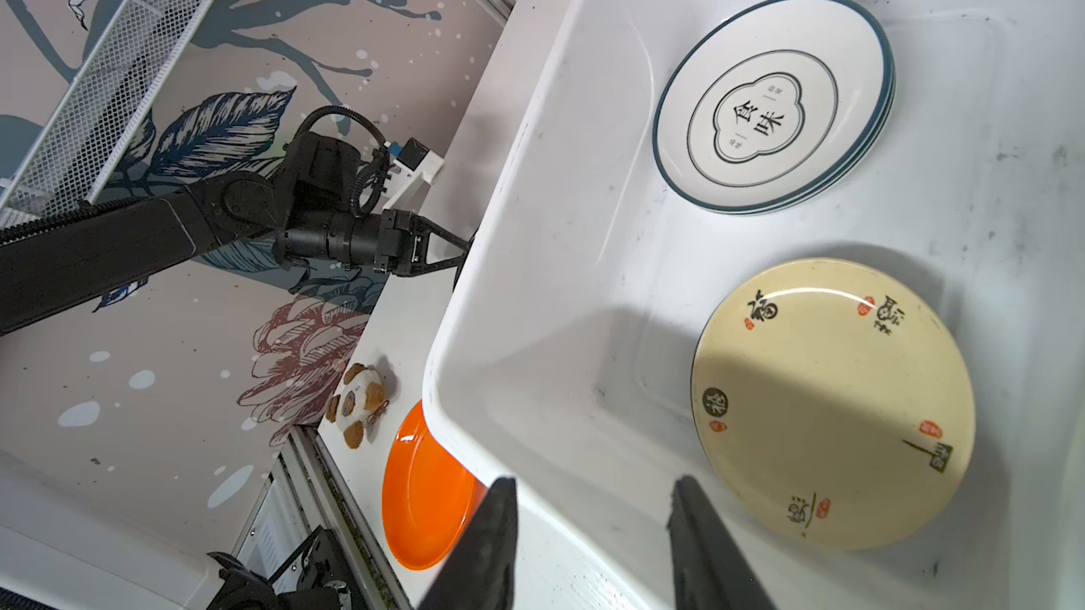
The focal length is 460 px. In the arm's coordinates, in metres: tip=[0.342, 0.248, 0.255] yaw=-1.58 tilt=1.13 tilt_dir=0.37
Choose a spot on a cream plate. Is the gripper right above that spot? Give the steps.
Cream plate: pixel (831, 390)
Going straight down, the gripper lands at: (833, 512)
Gap right in the picture ≈ 0.012 m
Gap up in the picture ≈ 0.059 m
Picture right, in the arm's axes = (cos(yaw), sin(yaw)) = (cos(-1.58), sin(-1.58)) = (-0.009, -1.000)
Picture up, in the arm's axes = (-sin(yaw), cos(yaw)) = (1.000, -0.009)
Move = gap right · picture right + gap up · picture up = 0.012 · (-0.009, -1.000) + 0.059 · (1.000, -0.009) = (0.059, -0.013) m
Target = tip + move = (0.342, 0.248) + (0.059, -0.013) = (0.401, 0.235) m
Length of the move = √(0.059² + (-0.013)²) = 0.060 m
Lined up (within 0.02 m)? 0.060 ≥ 0.02, so no
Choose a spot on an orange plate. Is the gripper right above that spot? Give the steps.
Orange plate: pixel (435, 491)
Going straight down, the gripper lands at: (833, 512)
Gap right in the picture ≈ -0.377 m
Gap up in the picture ≈ 0.024 m
Picture right, in the arm's axes = (cos(yaw), sin(yaw)) = (cos(-1.58), sin(-1.58)) = (-0.009, -1.000)
Picture up, in the arm's axes = (-sin(yaw), cos(yaw)) = (1.000, -0.009)
Move = gap right · picture right + gap up · picture up = -0.377 · (-0.009, -1.000) + 0.024 · (1.000, -0.009) = (0.027, 0.377) m
Target = tip + move = (0.342, 0.248) + (0.027, 0.377) = (0.369, 0.625) m
Length of the move = √(0.027² + 0.377²) = 0.378 m
Lined up (within 0.02 m)? 0.378 ≥ 0.02, so no
